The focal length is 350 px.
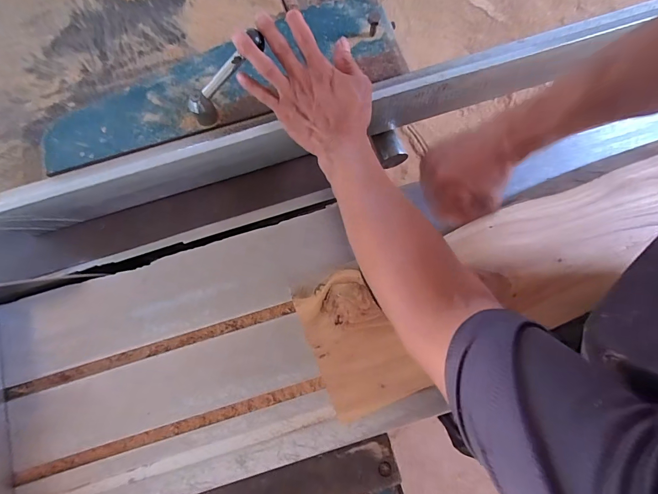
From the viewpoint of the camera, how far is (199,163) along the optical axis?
0.45 meters

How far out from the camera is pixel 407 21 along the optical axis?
153.6 cm

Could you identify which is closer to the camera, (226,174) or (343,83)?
(343,83)

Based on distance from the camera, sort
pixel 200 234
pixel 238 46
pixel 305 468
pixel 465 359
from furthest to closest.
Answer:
pixel 200 234
pixel 305 468
pixel 238 46
pixel 465 359

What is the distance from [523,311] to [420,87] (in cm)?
30.9

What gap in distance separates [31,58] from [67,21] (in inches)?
3.38

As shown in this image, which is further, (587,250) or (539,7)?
(539,7)

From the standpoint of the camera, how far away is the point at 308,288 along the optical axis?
0.45 m

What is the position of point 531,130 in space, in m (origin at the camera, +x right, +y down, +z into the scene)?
(0.220, -0.127, 0.387)

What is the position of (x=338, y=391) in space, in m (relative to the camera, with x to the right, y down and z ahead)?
(0.010, 0.170, 0.415)

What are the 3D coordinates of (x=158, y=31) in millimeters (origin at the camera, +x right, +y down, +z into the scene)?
(-287, -361, 565)

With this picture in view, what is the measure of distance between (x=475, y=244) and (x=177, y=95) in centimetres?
44.9

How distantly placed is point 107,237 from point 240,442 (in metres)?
0.34

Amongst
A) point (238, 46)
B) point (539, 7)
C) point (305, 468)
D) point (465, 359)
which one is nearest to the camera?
point (465, 359)

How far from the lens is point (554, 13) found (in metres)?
1.52

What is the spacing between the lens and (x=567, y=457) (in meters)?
0.16

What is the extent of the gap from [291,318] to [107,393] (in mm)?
263

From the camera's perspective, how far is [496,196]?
0.41m

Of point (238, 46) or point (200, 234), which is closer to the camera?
point (238, 46)

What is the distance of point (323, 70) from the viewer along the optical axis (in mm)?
396

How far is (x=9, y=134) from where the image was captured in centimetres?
52.8

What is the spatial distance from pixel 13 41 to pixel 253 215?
20.49 inches

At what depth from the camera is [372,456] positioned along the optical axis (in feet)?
1.47
